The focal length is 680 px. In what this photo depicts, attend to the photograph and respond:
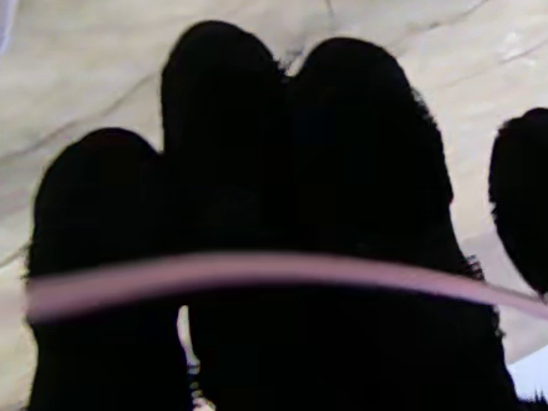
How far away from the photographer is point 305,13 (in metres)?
0.245

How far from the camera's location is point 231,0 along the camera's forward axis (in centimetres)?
22.7

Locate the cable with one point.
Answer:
(258, 269)

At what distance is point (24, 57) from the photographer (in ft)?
0.723

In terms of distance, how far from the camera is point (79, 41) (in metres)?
0.222

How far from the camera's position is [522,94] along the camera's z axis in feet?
1.259

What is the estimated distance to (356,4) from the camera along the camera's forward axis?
9.82 inches

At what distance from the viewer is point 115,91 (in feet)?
0.816
